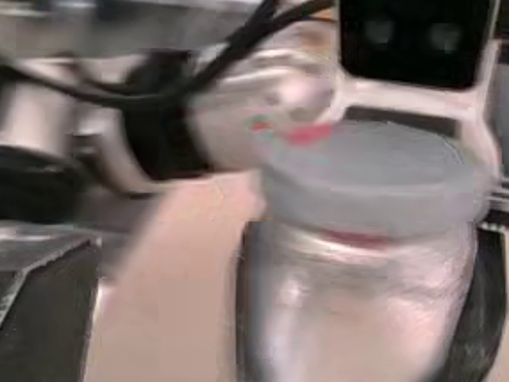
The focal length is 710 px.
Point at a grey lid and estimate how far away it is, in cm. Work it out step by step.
Position in the image: (377, 179)
Endpoints: (261, 165), (488, 192)
Span in pixels = sqrt((488 - 261)**2 + (192 - 165)**2) = 229 px
True span ~ 4.7 cm
Depth = focal length * true span / span in pixels = 710 * 4.7 / 229 = 14.6 cm
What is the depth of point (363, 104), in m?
0.20
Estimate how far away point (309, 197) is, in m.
0.14
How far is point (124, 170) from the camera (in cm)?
32.4
